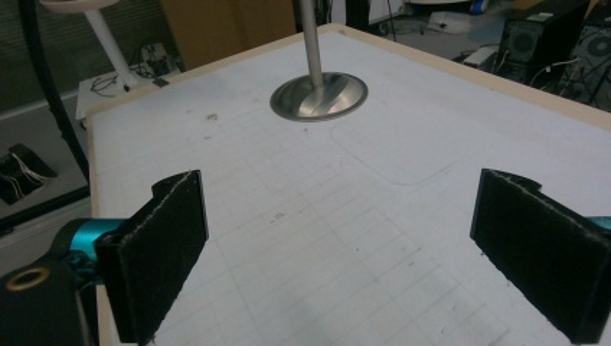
### How far away does the spot at pixel <343, 291> sit from the point where this was shot? (Unit: cm) A rough figure will do. Say it as you would aloud.
Twenty-four centimetres.

### How far off is the spot at pixel <262, 136> from whoever took this picture? (Unit: cm) A rough figure will do. Say it as you would aloud.
Forty-one centimetres.

### Does the spot at pixel <54, 205> appear deeper in the image than the spot at pixel <271, 196>? Answer yes or no.
Yes.

